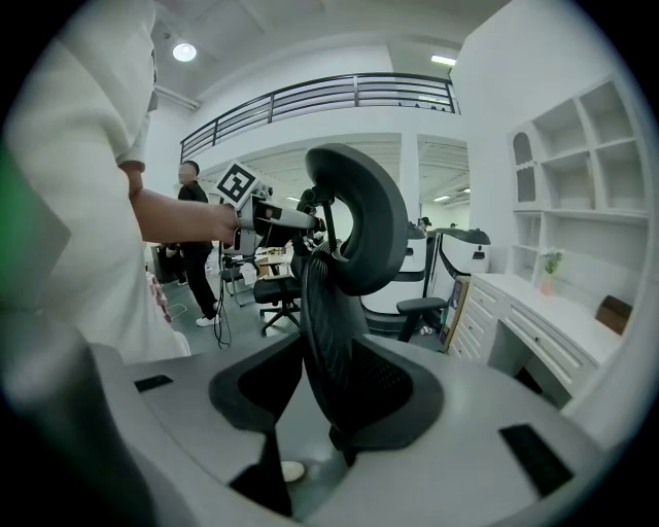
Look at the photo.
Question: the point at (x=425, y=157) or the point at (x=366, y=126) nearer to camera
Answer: the point at (x=366, y=126)

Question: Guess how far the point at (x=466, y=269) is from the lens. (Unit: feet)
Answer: roughly 3.9 ft

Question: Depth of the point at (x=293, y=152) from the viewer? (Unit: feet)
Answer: roughly 9.1 ft

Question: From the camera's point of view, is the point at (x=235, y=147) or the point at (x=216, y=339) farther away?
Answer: the point at (x=235, y=147)

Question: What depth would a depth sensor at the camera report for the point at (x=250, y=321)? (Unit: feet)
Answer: roughly 5.3 ft

